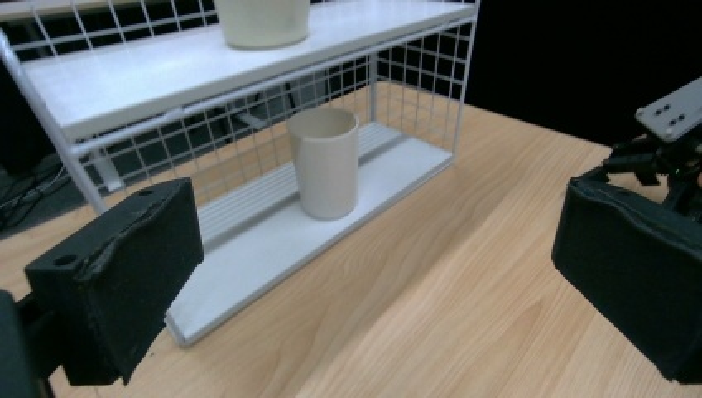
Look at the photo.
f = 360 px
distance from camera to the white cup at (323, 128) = 395 millimetres
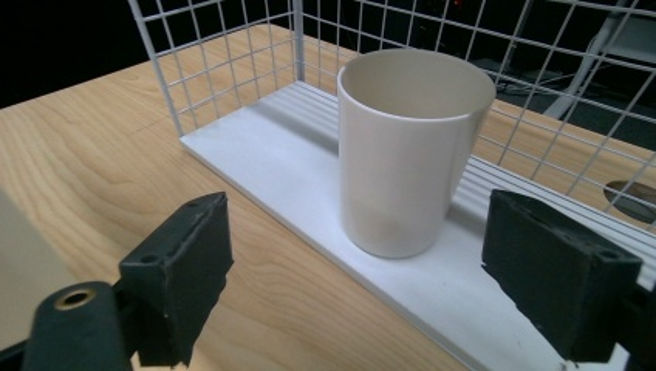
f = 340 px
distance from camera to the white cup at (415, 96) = 196 millimetres
